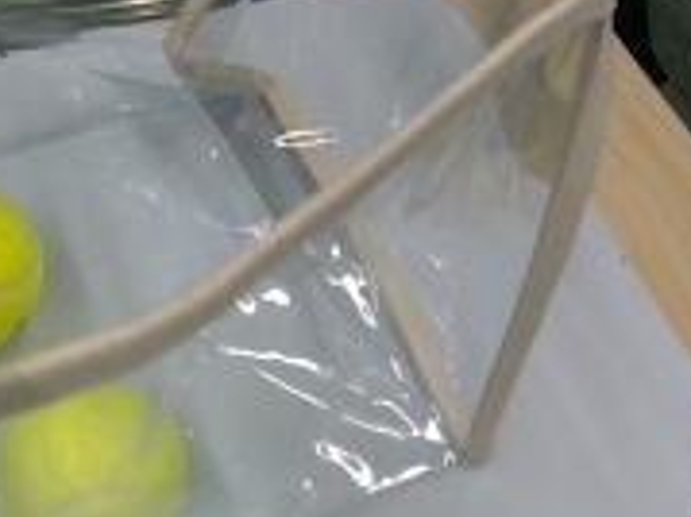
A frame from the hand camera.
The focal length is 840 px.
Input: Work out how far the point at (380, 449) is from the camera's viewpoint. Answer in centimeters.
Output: Close to 34.0 centimeters.
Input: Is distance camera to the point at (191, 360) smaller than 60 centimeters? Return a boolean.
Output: True
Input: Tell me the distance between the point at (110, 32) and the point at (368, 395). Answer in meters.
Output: ~0.220 meters
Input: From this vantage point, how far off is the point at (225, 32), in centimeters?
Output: Somewhere near 38.4 centimeters.
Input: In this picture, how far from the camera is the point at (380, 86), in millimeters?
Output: About 437 millimeters.
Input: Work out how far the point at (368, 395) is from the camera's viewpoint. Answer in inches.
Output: The point at (368, 395) sits about 13.8 inches away.
